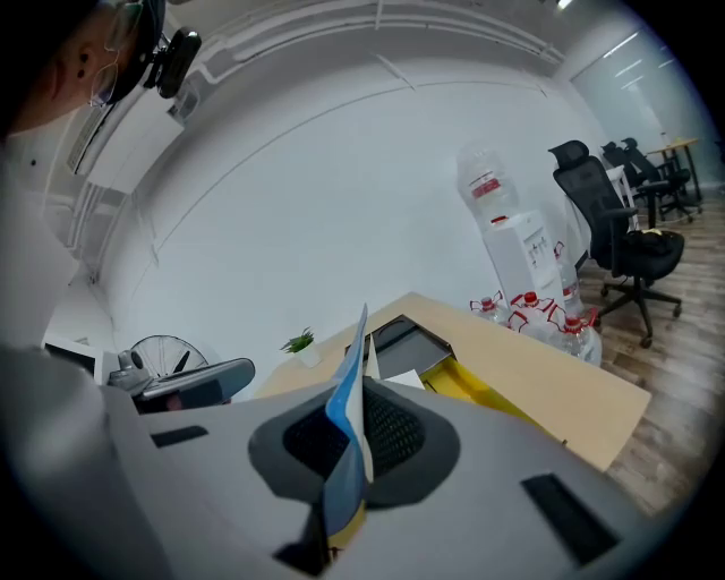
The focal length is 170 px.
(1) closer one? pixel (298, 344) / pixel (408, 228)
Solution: pixel (298, 344)
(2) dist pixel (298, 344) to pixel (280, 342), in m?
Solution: 0.422
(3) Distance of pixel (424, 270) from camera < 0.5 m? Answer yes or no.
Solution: no
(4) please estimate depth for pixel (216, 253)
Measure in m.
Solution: 0.937
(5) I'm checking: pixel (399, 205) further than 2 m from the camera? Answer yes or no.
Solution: no
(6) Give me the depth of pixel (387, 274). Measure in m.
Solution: 0.976
